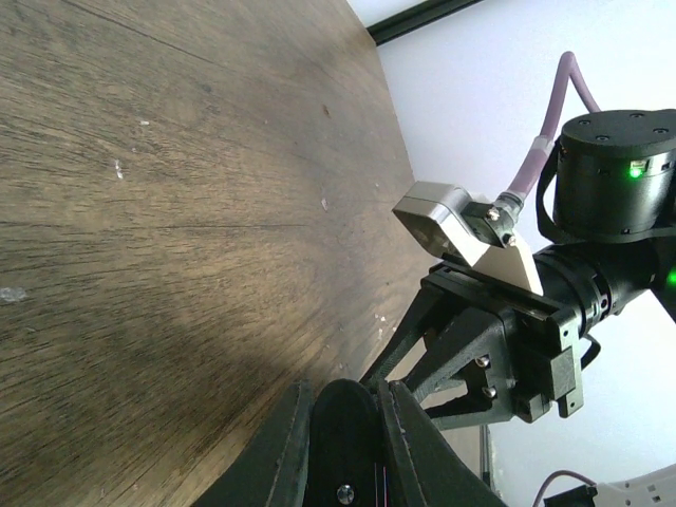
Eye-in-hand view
depth of the point at (375, 294) -> 334 mm
Find the depth of the point at (522, 251). -> 207 mm
Give me the depth of the point at (217, 113). -> 180 mm
between the point at (425, 87) and the point at (251, 290) which is further from camera -> the point at (425, 87)
How far from the camera would you say the point at (368, 340) is? -> 287 mm
What's the length of the vector from the point at (375, 294) to the point at (251, 290)? -> 177 mm
Please determine how far apart the point at (212, 390) and the point at (217, 113) are. -> 116 mm
